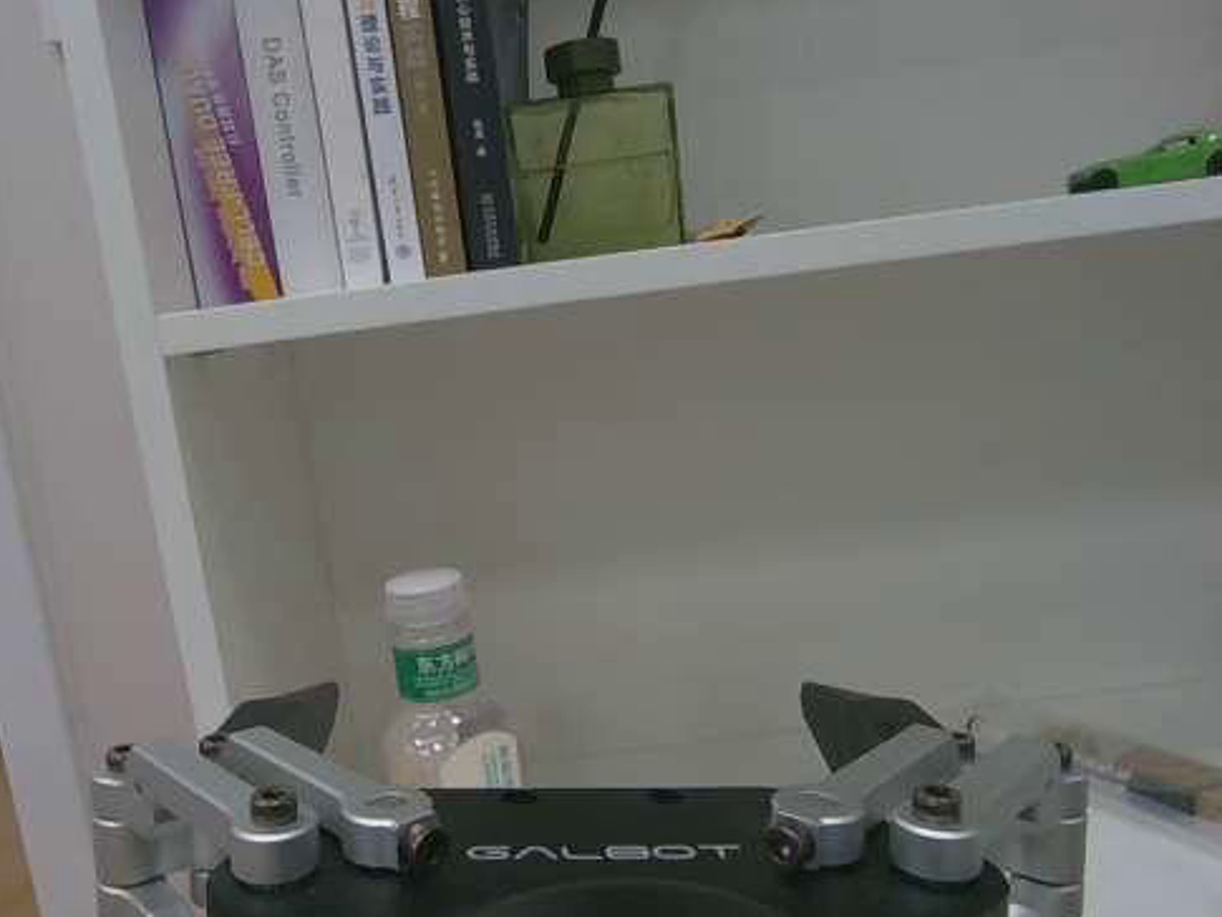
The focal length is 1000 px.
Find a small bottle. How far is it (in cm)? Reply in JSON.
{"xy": [452, 739], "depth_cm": 47.6}
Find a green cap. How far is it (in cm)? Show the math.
Location: (580, 64)
Opposite edges: (548, 71), (618, 60)
Size in the image = sqrt((618 - 548)^2 + (71 - 60)^2) = 71 px
True size ≈ 3.7 cm
Depth = focal length * true size / size in the image = 1000 * 3.7 / 71 = 52.1 cm
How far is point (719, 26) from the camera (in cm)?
63.4
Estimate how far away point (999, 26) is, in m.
0.632
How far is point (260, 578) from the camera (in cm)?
53.5
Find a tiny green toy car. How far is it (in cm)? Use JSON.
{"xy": [1198, 152], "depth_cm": 46.7}
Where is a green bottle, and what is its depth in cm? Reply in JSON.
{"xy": [621, 202], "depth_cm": 53.1}
